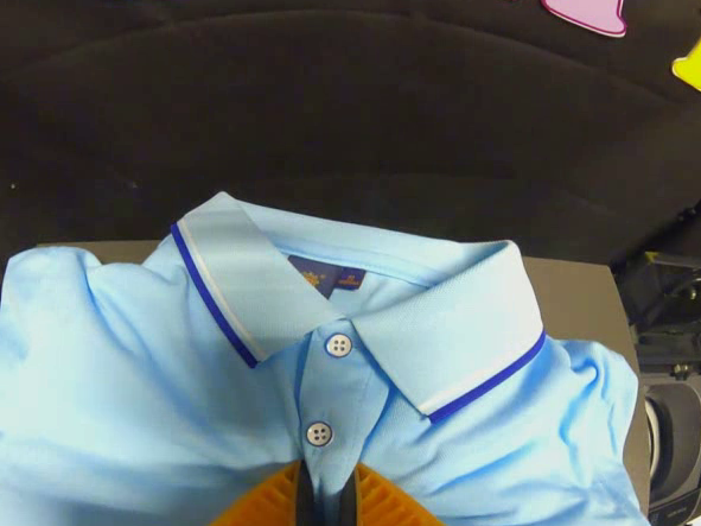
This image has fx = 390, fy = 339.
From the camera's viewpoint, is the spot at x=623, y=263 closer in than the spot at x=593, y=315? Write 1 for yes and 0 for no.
0

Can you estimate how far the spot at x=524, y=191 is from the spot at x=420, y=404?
About 69.6 cm.

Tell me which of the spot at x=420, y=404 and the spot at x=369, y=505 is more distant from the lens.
The spot at x=420, y=404, I'd say.

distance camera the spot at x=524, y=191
Around 71.2 cm.

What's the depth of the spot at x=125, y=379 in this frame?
The camera is 13.7 cm from the spot at x=125, y=379.

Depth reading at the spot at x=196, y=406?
That's 13.8 cm.

